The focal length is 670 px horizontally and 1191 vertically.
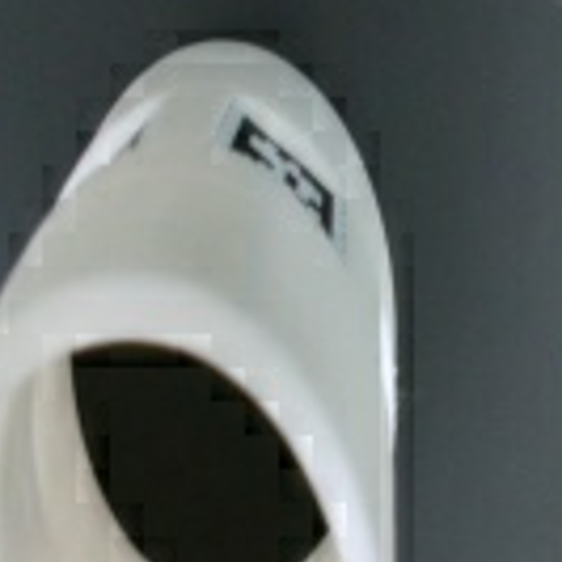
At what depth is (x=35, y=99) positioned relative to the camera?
0.17m

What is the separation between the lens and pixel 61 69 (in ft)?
0.57

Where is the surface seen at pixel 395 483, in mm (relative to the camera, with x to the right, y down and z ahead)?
(32, 32, 182)

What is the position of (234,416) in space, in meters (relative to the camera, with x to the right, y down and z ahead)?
(-0.012, 0.020, 0.180)

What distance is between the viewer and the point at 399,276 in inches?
6.94

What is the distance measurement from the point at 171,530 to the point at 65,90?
0.228 feet

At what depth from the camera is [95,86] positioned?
173 millimetres

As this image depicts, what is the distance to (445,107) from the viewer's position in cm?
17.1

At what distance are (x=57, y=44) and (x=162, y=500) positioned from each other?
7.1 centimetres

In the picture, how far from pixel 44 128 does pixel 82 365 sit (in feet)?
0.11

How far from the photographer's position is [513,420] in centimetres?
18.0

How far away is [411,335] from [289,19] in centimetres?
5.7

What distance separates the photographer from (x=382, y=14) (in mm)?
169

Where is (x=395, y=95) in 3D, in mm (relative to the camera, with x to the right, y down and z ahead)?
(30, -27, 171)

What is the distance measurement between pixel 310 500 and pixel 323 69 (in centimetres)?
6.5

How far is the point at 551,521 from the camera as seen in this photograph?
0.599ft

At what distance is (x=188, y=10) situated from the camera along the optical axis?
171 millimetres
